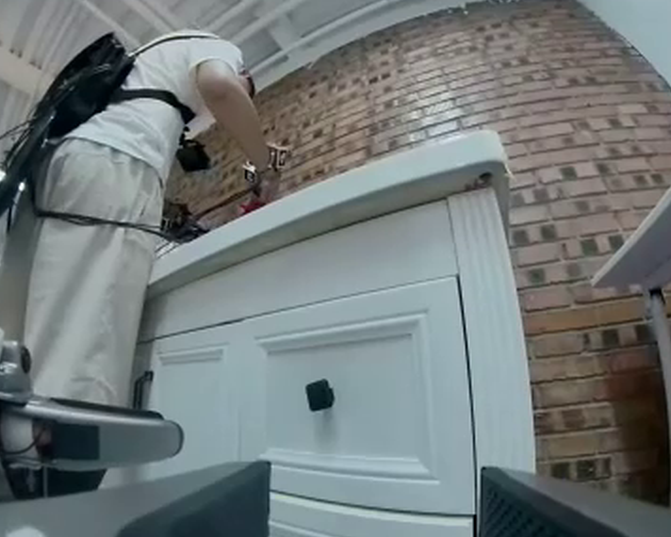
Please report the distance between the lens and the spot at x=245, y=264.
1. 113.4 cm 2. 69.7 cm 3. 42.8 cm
3
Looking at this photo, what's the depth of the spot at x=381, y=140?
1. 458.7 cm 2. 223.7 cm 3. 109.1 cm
3
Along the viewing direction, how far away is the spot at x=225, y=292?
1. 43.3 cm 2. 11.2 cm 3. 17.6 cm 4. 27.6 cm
1
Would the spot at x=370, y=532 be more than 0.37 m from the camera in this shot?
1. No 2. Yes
1
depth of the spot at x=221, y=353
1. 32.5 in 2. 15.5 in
2
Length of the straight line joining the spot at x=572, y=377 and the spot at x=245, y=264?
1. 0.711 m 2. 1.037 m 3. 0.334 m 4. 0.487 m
1
